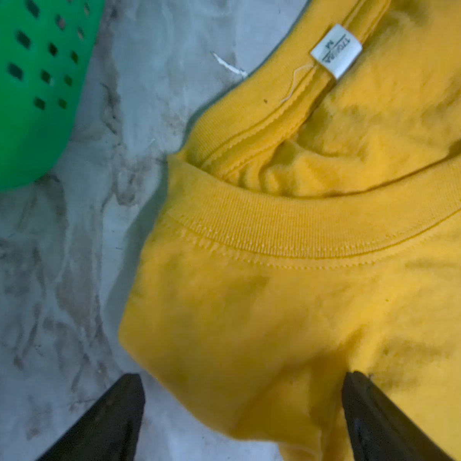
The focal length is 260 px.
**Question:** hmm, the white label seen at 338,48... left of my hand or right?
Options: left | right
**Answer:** right

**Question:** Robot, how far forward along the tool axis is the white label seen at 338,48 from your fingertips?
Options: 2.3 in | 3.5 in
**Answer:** 2.3 in

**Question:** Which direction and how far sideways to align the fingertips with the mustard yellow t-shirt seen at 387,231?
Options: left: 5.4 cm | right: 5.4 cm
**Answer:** right: 5.4 cm

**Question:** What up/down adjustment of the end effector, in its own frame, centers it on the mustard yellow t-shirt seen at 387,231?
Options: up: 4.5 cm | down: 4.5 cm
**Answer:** up: 4.5 cm

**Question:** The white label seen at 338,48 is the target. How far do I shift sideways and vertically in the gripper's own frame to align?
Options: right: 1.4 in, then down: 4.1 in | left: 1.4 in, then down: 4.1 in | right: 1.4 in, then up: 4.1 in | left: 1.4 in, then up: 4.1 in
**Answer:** right: 1.4 in, then up: 4.1 in

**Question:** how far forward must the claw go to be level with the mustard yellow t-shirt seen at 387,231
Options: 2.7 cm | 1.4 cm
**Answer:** 2.7 cm

